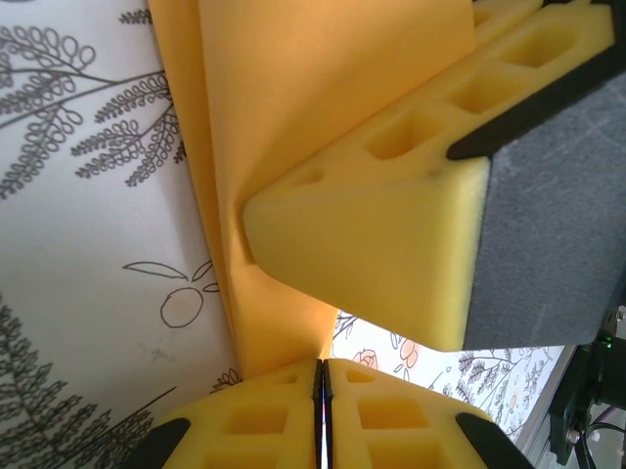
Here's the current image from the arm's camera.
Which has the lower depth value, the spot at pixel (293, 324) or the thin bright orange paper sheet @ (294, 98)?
The thin bright orange paper sheet @ (294, 98), by the look of it.

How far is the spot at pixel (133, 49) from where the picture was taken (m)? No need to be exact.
Close to 0.06 meters.

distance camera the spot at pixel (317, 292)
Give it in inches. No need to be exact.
It's about 3 inches away.

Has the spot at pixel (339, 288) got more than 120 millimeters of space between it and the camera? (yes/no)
no

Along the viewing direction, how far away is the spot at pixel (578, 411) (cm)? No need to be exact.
Its depth is about 32 centimeters.

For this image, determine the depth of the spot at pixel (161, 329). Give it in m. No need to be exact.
Its depth is about 0.07 meters.

